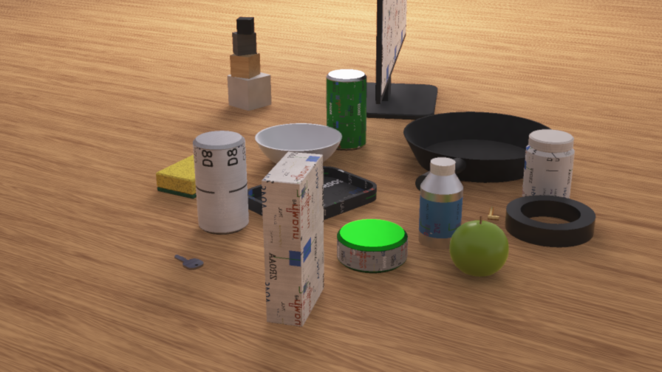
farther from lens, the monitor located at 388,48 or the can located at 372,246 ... the monitor
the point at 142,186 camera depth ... 1239 mm
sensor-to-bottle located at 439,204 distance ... 1017 mm
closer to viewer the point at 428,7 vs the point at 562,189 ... the point at 562,189
